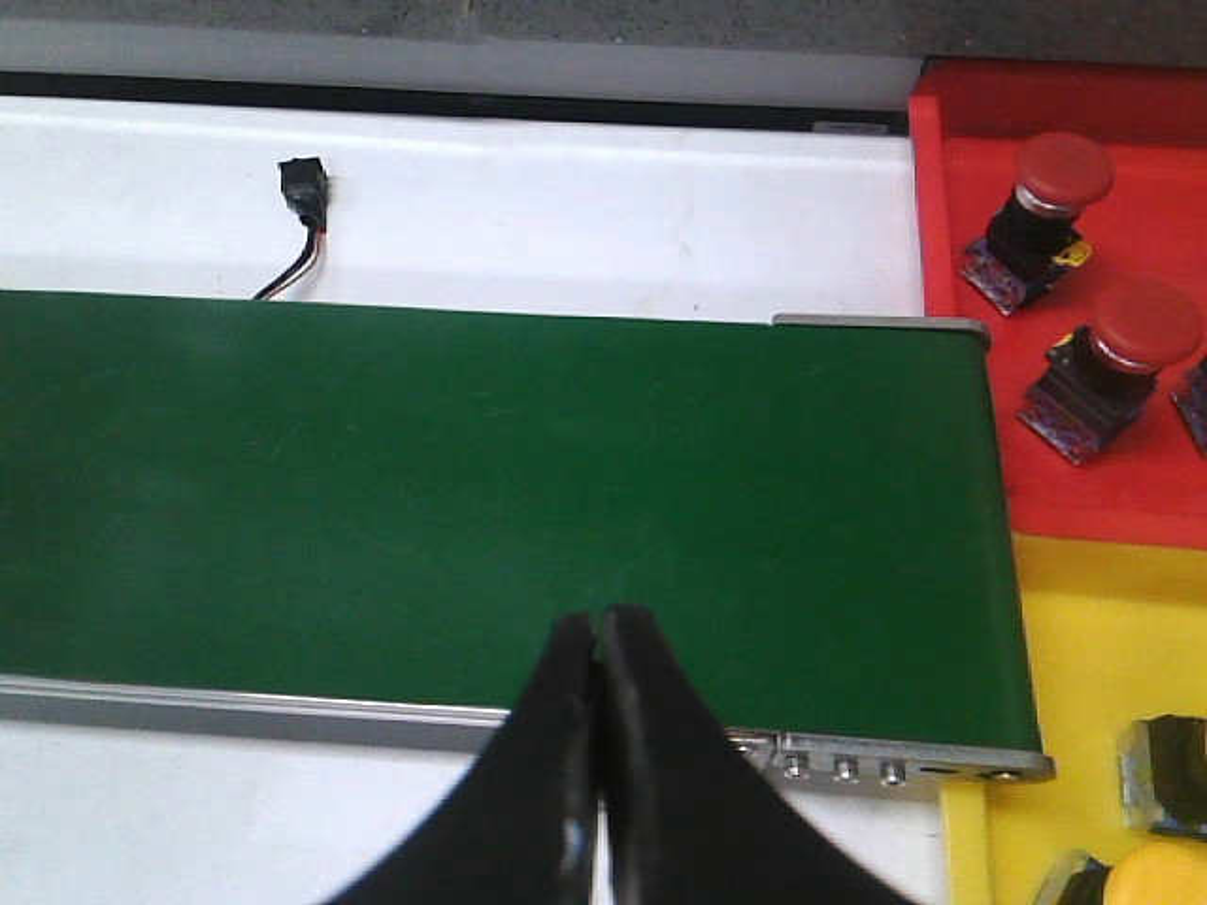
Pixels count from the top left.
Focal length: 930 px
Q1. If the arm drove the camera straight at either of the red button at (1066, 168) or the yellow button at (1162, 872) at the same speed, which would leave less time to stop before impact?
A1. the yellow button

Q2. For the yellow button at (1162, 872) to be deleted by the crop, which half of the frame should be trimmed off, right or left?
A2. right

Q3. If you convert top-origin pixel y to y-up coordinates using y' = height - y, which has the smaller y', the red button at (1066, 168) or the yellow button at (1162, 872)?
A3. the yellow button

